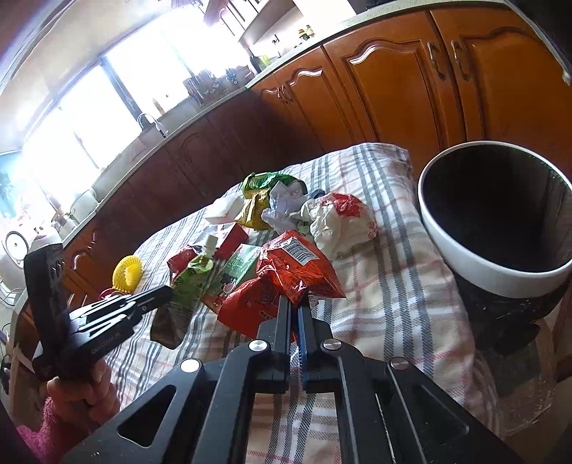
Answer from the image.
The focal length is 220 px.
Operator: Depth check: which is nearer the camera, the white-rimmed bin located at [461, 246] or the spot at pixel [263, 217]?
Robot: Should be the white-rimmed bin located at [461, 246].
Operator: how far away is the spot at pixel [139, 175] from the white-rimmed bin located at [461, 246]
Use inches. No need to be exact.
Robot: I get 65 inches.
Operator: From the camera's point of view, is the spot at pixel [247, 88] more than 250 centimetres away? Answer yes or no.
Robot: no
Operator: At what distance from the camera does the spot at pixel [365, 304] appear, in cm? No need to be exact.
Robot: That's 17 centimetres.
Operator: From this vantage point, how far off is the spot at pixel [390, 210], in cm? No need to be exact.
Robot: Approximately 20 centimetres.
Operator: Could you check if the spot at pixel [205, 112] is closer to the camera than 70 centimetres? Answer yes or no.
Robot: no
